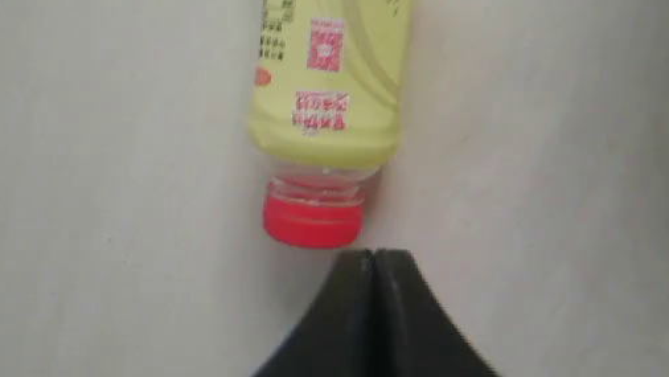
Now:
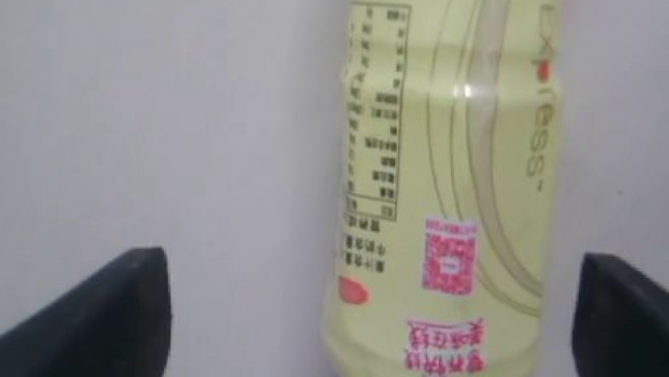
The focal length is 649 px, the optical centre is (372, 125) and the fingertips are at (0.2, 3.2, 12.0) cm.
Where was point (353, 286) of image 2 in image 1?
[263, 73]
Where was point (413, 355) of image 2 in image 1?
[297, 114]
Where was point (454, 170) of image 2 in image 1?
out of view
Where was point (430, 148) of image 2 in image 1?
out of view
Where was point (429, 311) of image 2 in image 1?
[309, 84]
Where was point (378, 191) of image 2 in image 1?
[282, 2]
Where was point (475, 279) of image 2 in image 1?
[342, 62]
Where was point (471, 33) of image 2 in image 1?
out of view
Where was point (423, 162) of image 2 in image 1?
out of view
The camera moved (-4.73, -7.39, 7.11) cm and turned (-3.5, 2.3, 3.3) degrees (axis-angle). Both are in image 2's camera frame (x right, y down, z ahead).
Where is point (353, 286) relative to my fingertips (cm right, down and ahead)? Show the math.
Match in image 1: (263, 73)
Lens distortion: small
Corrected for the turn = (263, 73) rotated by (3.5, -2.3, -3.3) degrees = (231, 40)
Parallax in y = 40 − 286 = -246 px
Pixels from centre = 40 − 125 = -85 px
Depth = (focal length × move down − pixels from centre × move ahead) ÷ parallax = (649 × (-7.39) − (-85) × 7.11) ÷ (-246) = (-4796.11 − (-604.35)) ÷ (-246) = -4191.76 ÷ (-246) = 17.0 cm
Right of the camera = (x − centre x) × depth ÷ focal length = (353 − 372) × 17.0 ÷ 649 = -0.5 cm
Down from the camera = (y − centre y) × depth ÷ focal length = (286 − 125) × 17.0 ÷ 649 = 4.2 cm
From the fingertips = (right, down, depth) − fingertips = (-0.5, 4.2, 17.0) − (0.2, 3.2, 12.0) = (-0.7, 1.0, 5.0) cm
Between the fingers? no
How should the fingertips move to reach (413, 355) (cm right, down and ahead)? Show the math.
Match in image 1: (297, 114)
Lens distortion: small
Corrected for the turn = (297, 114) rotated by (3.5, -2.3, -3.3) degrees = (269, 79)
Parallax in y = 79 − 355 = -276 px
Pixels from centre = 79 − 125 = -46 px
Depth = (focal length × move down − pixels from centre × move ahead) ÷ parallax = (649 × (-7.39) − (-46) × 7.11) ÷ (-276) = (-4796.11 − (-327.06)) ÷ (-276) = -4469.05 ÷ (-276) = 16.2 cm
Right of the camera = (x − centre x) × depth ÷ focal length = (413 − 372) × 16.2 ÷ 649 = 1.0 cm
Down from the camera = (y − centre y) × depth ÷ focal length = (355 − 125) × 16.2 ÷ 649 = 5.7 cm
From the fingertips = (right, down, depth) − fingertips = (1.0, 5.7, 16.2) − (0.2, 3.2, 12.0) = (0.8, 2.5, 4.2) cm
Between the fingers? no
